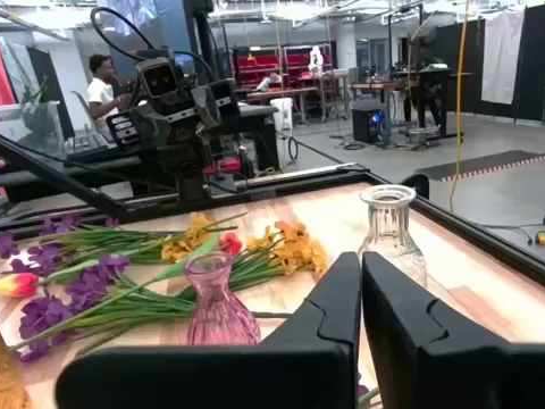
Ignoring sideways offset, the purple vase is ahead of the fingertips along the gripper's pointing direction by 15 cm.
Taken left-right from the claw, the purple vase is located 9 cm left.
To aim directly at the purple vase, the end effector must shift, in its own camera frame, down.
